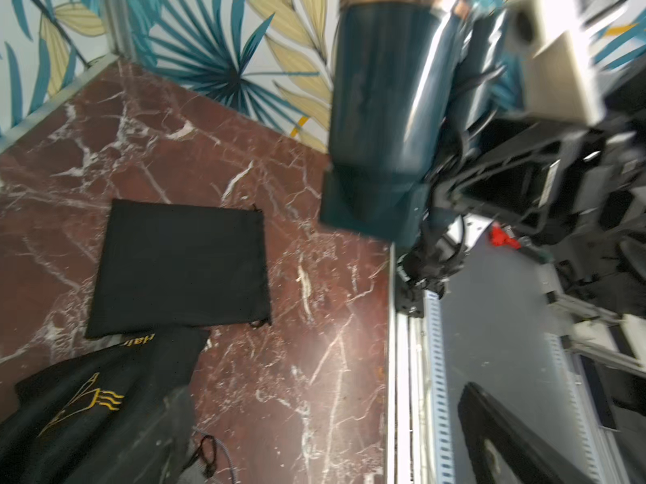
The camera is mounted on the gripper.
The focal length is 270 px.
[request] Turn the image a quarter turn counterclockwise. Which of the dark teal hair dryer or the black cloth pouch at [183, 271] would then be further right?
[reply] The black cloth pouch.
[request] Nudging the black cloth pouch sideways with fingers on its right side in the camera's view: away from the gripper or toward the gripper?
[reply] Away from the gripper.
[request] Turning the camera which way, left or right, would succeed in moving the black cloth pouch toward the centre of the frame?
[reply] Left.
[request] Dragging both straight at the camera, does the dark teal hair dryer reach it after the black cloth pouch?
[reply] No.
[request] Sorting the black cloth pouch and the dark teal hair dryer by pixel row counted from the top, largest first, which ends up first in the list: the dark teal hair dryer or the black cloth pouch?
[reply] The black cloth pouch.
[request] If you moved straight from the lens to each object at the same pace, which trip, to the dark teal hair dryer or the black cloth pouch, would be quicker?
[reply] The dark teal hair dryer.
